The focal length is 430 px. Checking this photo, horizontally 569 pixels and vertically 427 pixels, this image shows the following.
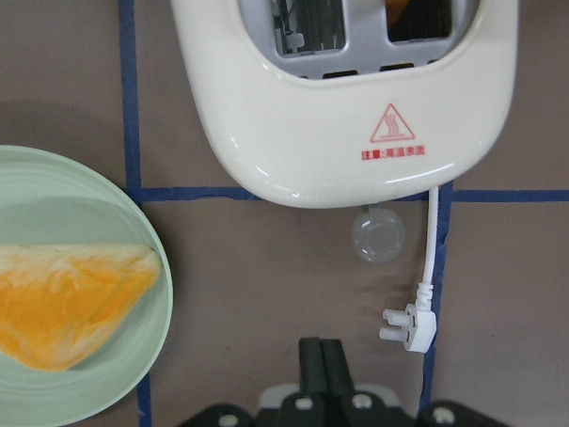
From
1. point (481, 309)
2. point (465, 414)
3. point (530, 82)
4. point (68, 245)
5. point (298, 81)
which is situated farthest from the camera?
point (481, 309)

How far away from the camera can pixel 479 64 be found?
16.4cm

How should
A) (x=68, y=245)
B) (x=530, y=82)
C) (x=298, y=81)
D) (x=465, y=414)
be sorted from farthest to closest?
(x=530, y=82)
(x=68, y=245)
(x=298, y=81)
(x=465, y=414)

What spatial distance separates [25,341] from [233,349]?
0.143m

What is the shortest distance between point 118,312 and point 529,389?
36.5 centimetres

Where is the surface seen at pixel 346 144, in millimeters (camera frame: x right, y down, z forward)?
(23, -26, 163)

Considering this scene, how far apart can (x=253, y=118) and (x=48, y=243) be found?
0.718ft

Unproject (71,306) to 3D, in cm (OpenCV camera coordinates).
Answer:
(-13.3, 5.8, 27.4)

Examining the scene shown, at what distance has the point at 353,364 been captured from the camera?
0.364 meters

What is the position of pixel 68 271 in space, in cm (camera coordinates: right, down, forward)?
(-13.5, 3.6, 27.4)

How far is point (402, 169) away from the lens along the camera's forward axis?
0.168 metres

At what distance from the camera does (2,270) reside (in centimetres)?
27.1

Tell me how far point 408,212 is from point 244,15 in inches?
9.12

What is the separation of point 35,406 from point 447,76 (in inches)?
13.60

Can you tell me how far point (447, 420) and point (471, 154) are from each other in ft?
0.354

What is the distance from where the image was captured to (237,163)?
0.539ft

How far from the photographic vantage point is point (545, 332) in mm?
386

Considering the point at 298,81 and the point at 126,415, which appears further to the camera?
the point at 126,415

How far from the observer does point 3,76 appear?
28.1 cm

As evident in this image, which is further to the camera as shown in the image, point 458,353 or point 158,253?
point 458,353

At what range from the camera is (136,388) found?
34.1 cm

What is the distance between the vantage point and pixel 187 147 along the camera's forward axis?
1.006 ft

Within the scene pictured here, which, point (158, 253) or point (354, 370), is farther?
point (354, 370)
